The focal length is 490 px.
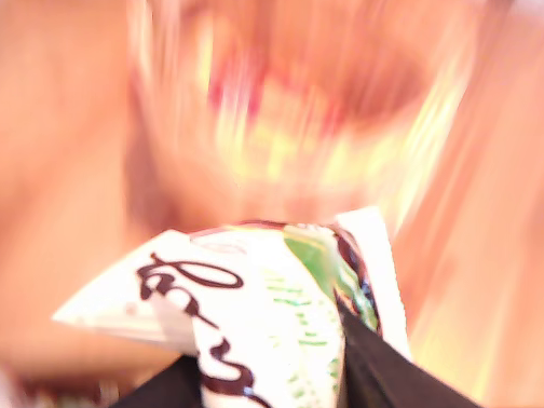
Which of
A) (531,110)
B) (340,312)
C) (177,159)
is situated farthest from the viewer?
(531,110)

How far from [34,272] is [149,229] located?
0.088 meters

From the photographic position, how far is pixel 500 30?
529 millimetres

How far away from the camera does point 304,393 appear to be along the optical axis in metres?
0.090

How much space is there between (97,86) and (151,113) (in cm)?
21.7

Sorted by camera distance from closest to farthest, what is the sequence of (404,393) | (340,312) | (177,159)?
(404,393), (340,312), (177,159)

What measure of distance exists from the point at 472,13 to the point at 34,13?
1.561 feet

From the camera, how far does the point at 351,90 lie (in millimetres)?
377

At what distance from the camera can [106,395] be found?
0.957ft

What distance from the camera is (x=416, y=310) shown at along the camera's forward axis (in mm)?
354

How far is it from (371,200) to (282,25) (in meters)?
0.179

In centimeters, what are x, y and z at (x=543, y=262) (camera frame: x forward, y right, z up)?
(37.7, 20.9, -4.5)

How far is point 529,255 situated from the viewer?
15.00 inches

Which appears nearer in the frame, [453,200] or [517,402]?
[517,402]

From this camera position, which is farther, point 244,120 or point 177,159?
point 244,120

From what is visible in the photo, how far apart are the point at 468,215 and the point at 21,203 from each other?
1.193ft

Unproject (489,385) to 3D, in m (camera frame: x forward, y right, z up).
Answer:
(0.326, 0.145, -0.121)

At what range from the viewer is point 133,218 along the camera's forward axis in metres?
0.390

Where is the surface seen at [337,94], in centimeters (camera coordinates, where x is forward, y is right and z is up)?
(39.0, 5.2, 8.7)

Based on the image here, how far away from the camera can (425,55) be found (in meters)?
0.318

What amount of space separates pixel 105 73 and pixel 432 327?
0.375 m

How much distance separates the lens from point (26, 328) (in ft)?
1.115

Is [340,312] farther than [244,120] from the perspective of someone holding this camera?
No
